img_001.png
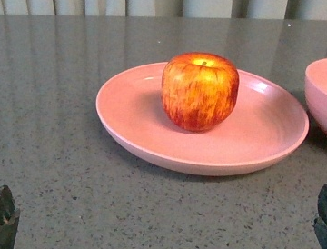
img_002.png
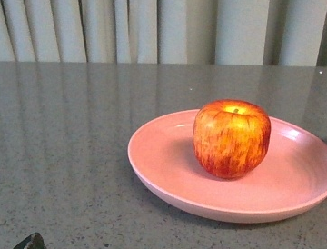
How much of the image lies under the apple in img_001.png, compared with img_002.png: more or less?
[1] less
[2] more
2
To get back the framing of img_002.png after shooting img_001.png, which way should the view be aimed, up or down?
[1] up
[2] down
1
